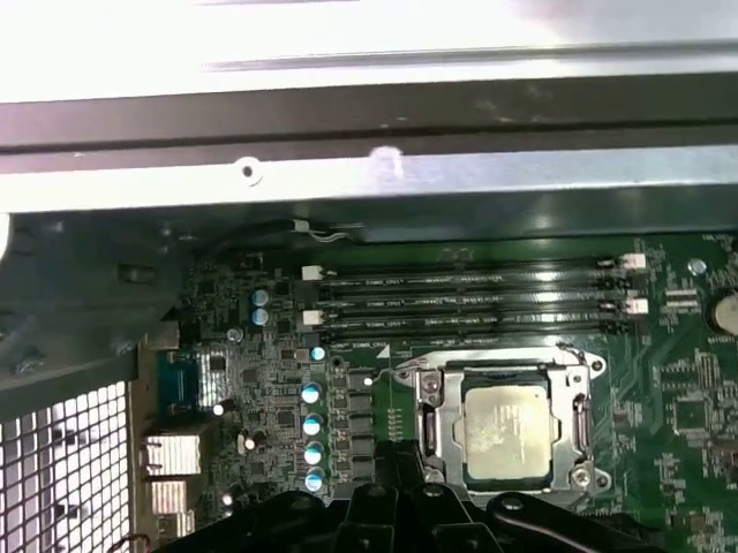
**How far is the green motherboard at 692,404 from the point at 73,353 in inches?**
10.4 inches.

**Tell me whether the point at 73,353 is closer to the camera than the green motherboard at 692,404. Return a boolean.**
True

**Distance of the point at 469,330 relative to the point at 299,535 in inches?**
5.8 inches.

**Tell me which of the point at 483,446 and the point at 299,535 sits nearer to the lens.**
The point at 299,535.

